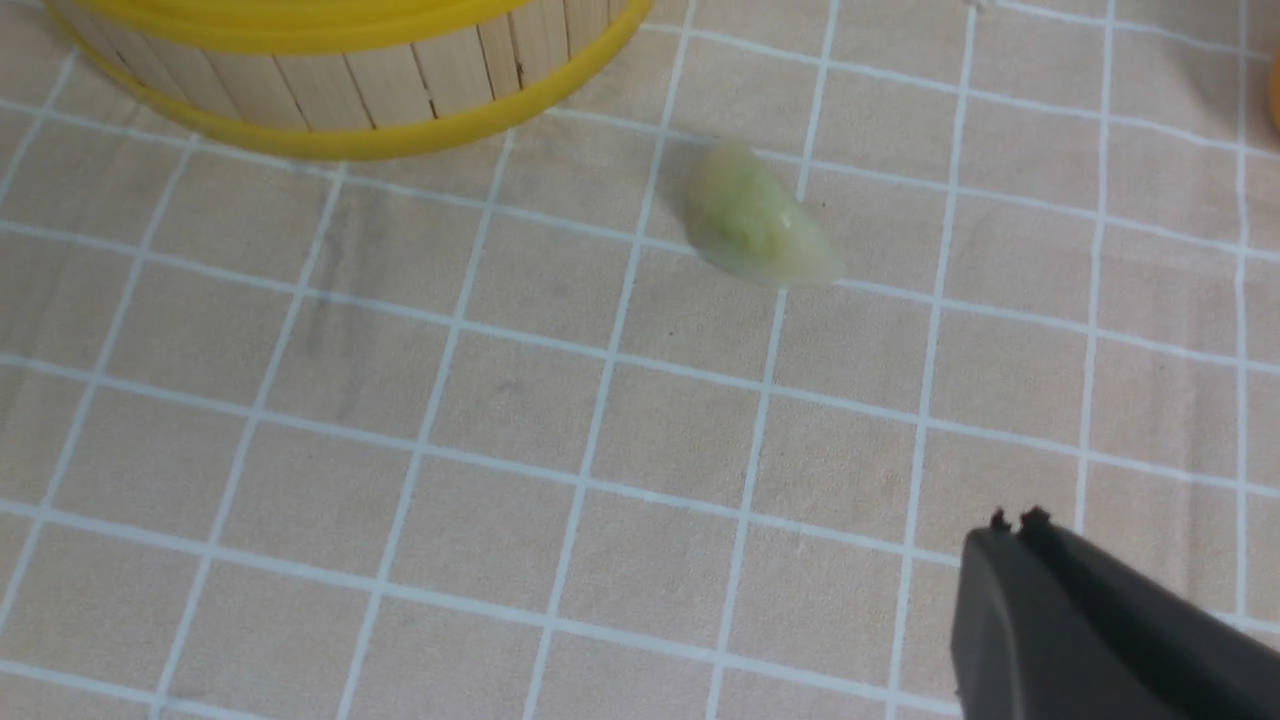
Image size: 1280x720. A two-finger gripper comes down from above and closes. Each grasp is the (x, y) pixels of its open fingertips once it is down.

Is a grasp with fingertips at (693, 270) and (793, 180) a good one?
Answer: Yes

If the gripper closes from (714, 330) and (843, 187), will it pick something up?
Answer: Yes

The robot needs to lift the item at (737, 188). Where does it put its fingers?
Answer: [[698, 273], [798, 188]]

